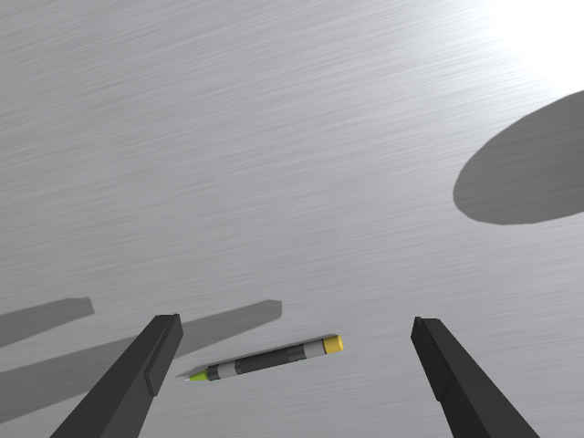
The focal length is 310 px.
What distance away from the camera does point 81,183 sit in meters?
0.150

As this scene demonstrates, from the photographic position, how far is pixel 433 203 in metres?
0.150

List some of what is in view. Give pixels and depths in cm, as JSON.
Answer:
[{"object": "pen", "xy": [270, 359], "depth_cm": 18.9}]

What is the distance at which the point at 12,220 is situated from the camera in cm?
15.9

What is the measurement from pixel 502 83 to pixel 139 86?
149 millimetres

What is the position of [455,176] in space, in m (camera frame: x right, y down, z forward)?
(0.075, -0.020, 0.144)

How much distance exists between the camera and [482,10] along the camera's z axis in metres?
0.115

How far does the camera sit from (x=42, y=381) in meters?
0.216

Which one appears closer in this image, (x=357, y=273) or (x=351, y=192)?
(x=351, y=192)

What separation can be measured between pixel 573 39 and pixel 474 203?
0.071 meters

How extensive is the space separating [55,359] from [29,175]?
5.12 inches

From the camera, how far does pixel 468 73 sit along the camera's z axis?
0.125 m

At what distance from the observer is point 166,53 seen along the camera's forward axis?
0.407 ft

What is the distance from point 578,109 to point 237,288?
178 millimetres

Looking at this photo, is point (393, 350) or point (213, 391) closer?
point (393, 350)

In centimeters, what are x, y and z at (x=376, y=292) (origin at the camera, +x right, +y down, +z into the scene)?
(4.7, 4.1, 17.5)

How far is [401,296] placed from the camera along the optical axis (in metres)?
0.175

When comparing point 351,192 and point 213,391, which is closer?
point 351,192
